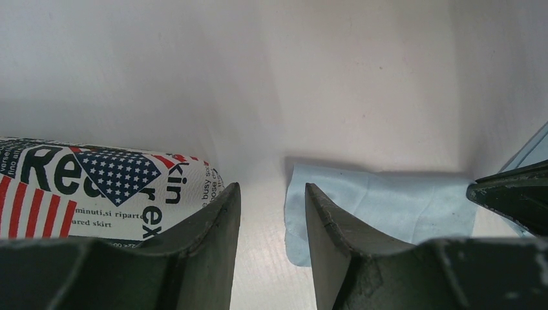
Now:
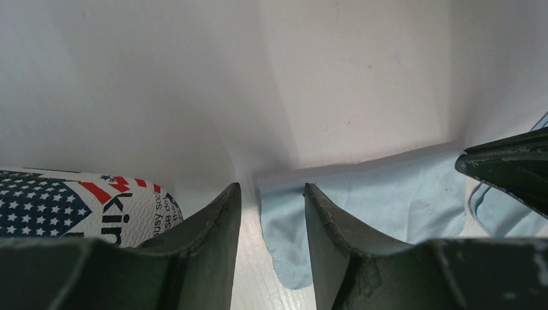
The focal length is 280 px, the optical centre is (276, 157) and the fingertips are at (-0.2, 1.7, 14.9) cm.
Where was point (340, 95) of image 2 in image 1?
[355, 92]
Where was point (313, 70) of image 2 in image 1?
[331, 71]
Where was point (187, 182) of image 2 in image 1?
[226, 155]
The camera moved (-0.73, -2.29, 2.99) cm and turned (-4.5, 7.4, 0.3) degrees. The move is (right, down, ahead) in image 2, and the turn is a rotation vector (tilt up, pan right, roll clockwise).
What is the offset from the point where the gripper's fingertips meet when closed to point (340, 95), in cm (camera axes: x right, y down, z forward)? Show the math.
Match in image 1: (355, 92)
Lens distortion: small
Corrected for the turn = (355, 92) rotated by (4.5, -7.4, -0.3) degrees = (318, 70)
Parallax in y = 70 − 95 = -25 px
Pixels from centre = 70 − 157 = -87 px
Depth = (focal length × move down − pixels from centre × move ahead) / parallax = (280 × (-2.29) − (-87) × 2.99) / (-25) = (-641.2 − (-260.13)) / (-25) = -381.07 / (-25) = 15.2 cm
Right of the camera = (x − centre x) × depth / focal length = (340 − 276) × 15.2 / 280 = 3.5 cm
Down from the camera = (y − centre y) × depth / focal length = (95 − 157) × 15.2 / 280 = -3.4 cm
From the fingertips = (right, down, depth) − fingertips = (3.5, -3.4, 15.2) − (-0.2, 1.7, 14.9) = (3.7, -5.1, 0.3) cm
Between the fingers? no
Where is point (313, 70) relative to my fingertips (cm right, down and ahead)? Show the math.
Match in image 1: (331, 71)
Lens distortion: small
Corrected for the turn = (331, 71) rotated by (4.5, -7.4, -0.3) degrees = (295, 48)
Parallax in y = 48 − 70 = -22 px
Pixels from centre = 48 − 157 = -109 px
Depth = (focal length × move down − pixels from centre × move ahead) / parallax = (280 × (-2.29) − (-109) × 2.99) / (-22) = (-641.2 − (-325.91)) / (-22) = -315.29 / (-22) = 14.3 cm
Right of the camera = (x − centre x) × depth / focal length = (313 − 276) × 14.3 / 280 = 1.9 cm
Down from the camera = (y − centre y) × depth / focal length = (70 − 157) × 14.3 / 280 = -4.4 cm
From the fingertips = (right, down, depth) − fingertips = (1.9, -4.4, 14.3) − (-0.2, 1.7, 14.9) = (2.1, -6.1, -0.6) cm
Between the fingers? no
